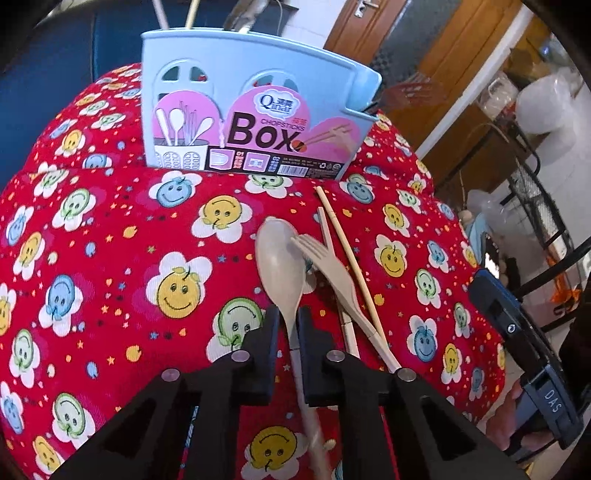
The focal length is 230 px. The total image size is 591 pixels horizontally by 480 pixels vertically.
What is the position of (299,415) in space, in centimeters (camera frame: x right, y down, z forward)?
(0.5, 8.7, 10.0)

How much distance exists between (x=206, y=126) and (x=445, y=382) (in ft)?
0.887

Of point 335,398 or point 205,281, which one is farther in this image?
point 205,281

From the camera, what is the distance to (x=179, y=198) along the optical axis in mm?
142

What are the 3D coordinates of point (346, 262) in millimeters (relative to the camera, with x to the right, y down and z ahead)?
(39, 7, 156)

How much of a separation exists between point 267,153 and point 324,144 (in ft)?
0.157

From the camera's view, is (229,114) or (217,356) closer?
(217,356)

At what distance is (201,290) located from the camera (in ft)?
0.395

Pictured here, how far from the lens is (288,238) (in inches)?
5.63

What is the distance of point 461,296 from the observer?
0.189m

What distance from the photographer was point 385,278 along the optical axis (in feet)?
0.540

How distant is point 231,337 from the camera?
114 mm

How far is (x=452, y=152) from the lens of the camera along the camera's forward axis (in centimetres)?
93.9

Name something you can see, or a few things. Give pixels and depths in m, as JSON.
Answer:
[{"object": "beige fork", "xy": [332, 277], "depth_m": 0.133}, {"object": "red smiley tablecloth", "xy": [111, 258], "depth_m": 0.108}, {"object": "beige spoon", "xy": [279, 264], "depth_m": 0.136}, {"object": "light blue utensil box", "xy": [255, 107], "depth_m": 0.129}]

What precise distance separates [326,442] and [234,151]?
0.206 meters

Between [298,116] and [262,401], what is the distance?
0.167 metres

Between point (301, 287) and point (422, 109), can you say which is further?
point (422, 109)

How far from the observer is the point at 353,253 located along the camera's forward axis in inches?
6.50
